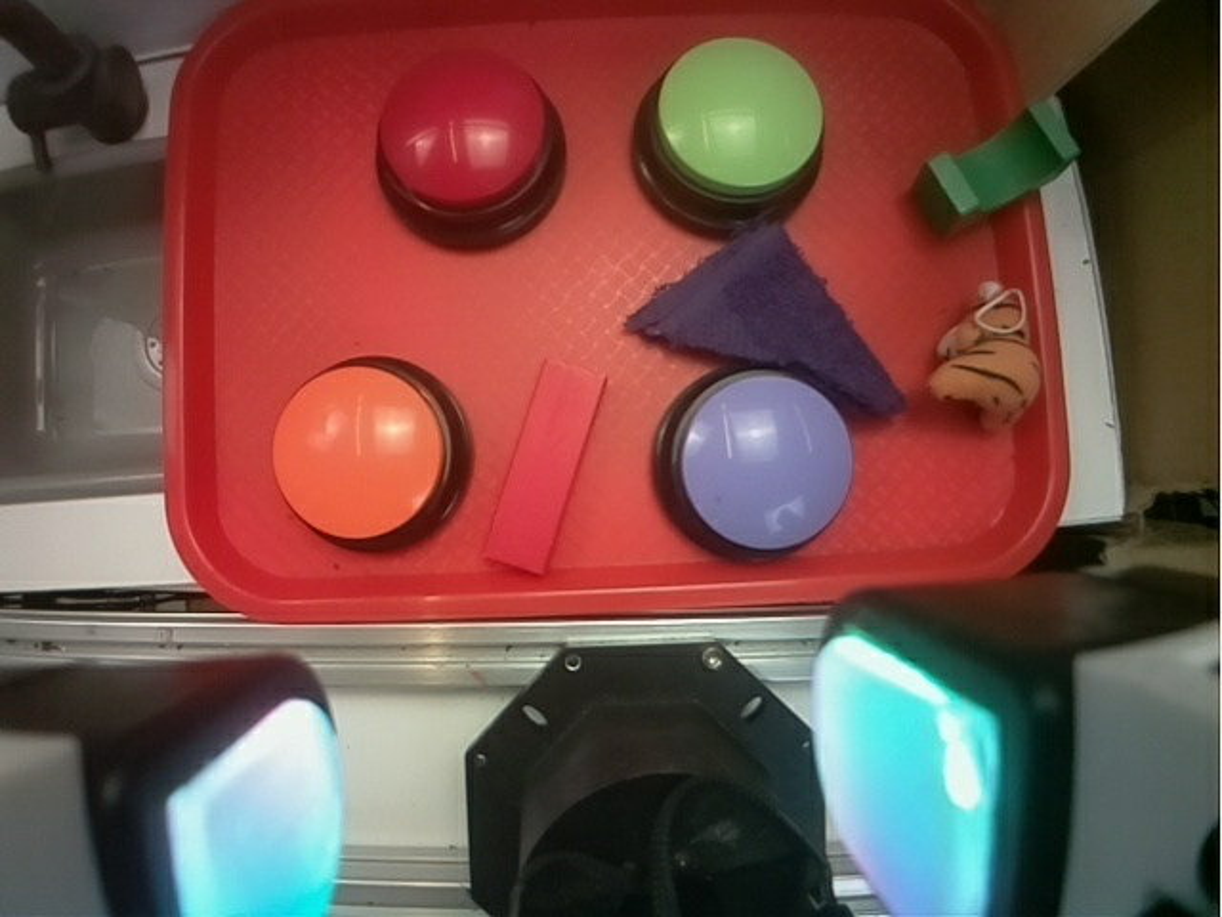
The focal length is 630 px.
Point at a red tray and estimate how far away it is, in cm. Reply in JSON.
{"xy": [298, 276], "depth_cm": 29.2}
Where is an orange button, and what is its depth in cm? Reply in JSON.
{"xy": [358, 449], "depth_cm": 26.0}
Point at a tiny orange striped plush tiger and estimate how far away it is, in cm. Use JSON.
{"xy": [990, 371], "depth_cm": 25.1}
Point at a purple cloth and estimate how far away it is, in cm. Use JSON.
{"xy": [753, 304], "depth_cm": 27.7}
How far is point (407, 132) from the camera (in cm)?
26.4
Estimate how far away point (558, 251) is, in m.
0.292
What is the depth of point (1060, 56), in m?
0.255
